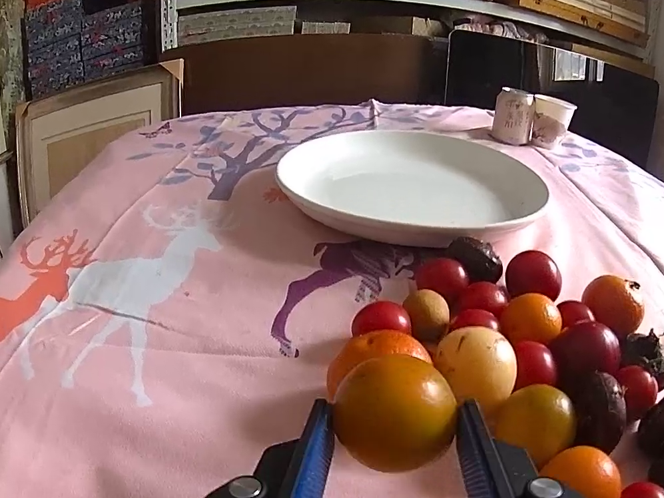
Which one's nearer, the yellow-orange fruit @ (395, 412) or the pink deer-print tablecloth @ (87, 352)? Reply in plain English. Of the yellow-orange fruit @ (395, 412) and the pink deer-print tablecloth @ (87, 352), the lower depth value goes to the yellow-orange fruit.
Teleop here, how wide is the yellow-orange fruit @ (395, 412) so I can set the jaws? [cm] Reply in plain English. The yellow-orange fruit @ (395, 412) has a width of 3.5 cm.
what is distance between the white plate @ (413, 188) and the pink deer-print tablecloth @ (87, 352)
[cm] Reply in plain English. The white plate @ (413, 188) and the pink deer-print tablecloth @ (87, 352) are 32.6 cm apart.
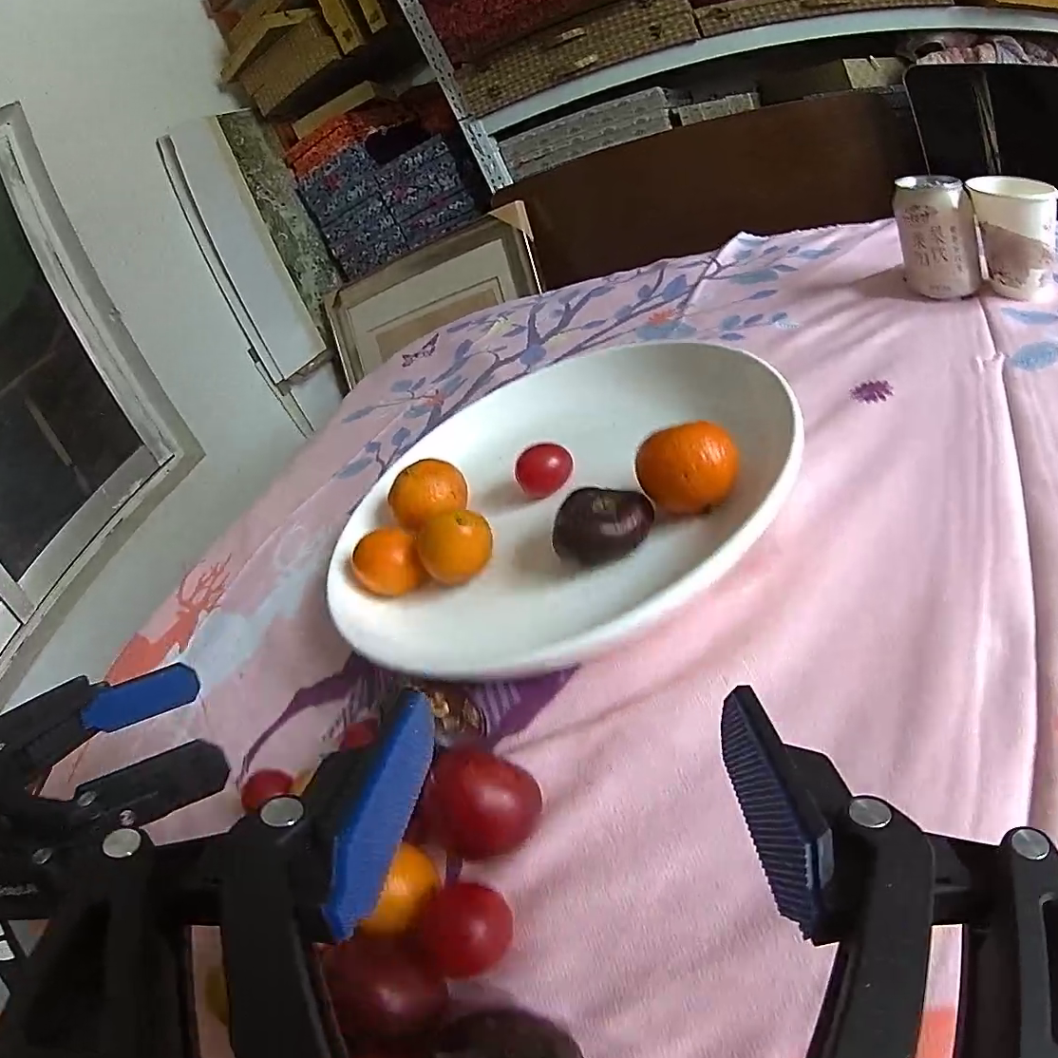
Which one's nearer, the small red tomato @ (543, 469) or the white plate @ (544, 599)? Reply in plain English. Of the small red tomato @ (543, 469) and the white plate @ (544, 599), the lower depth value goes to the white plate.
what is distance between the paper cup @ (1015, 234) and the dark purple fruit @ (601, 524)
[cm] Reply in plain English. The paper cup @ (1015, 234) and the dark purple fruit @ (601, 524) are 36.1 cm apart.
